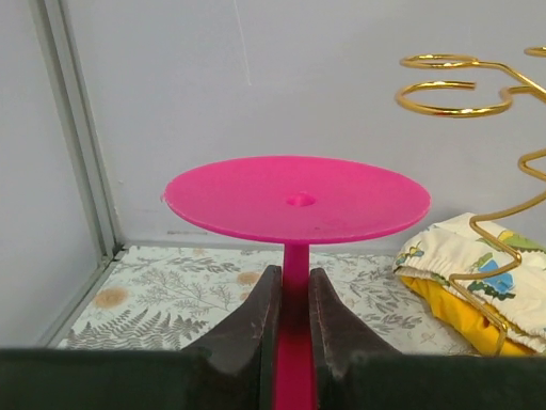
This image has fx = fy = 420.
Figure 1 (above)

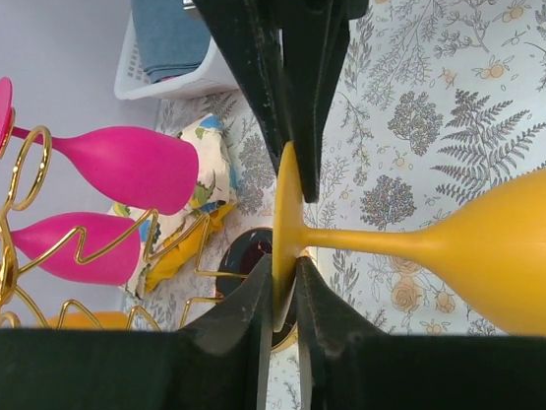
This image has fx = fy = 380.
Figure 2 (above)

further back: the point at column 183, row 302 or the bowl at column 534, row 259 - The point at column 183, row 302
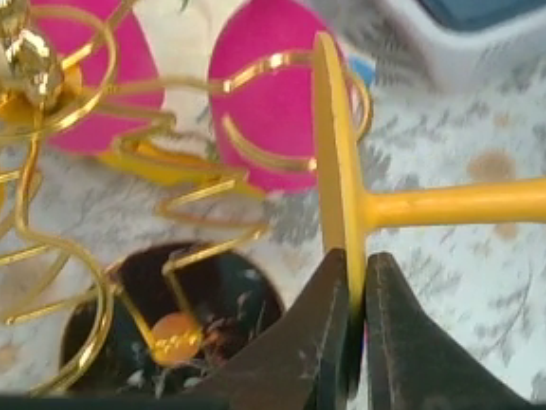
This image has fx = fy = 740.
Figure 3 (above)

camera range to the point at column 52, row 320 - 550 mm
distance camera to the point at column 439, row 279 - 539 mm
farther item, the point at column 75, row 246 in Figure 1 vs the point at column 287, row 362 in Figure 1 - The point at column 75, row 246 in Figure 1
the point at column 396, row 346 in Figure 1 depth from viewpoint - 438 mm
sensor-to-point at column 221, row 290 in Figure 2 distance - 104 mm
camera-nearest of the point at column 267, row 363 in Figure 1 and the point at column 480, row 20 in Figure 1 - The point at column 267, row 363 in Figure 1
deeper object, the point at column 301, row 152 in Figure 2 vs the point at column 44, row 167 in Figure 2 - The point at column 44, row 167 in Figure 2
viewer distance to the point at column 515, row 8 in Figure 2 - 354 mm
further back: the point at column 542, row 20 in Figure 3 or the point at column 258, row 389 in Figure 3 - The point at column 542, row 20 in Figure 3
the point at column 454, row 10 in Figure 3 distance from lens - 616 mm
